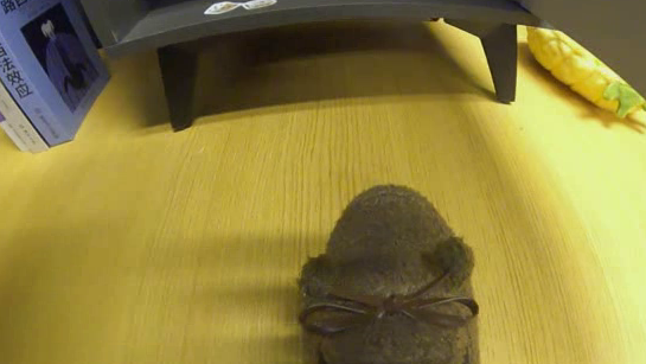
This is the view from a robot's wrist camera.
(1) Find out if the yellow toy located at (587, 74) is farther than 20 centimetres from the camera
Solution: Yep.
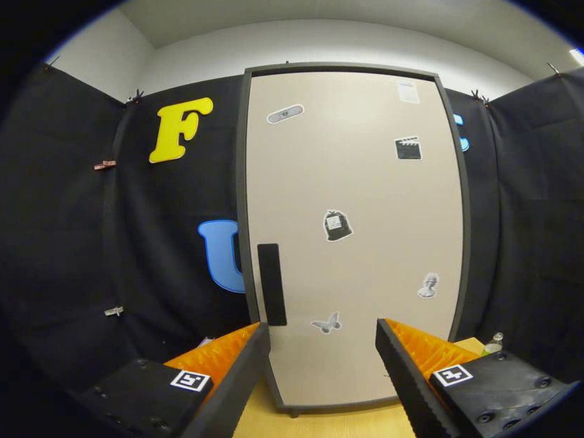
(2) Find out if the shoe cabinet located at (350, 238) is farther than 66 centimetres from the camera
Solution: Nope.
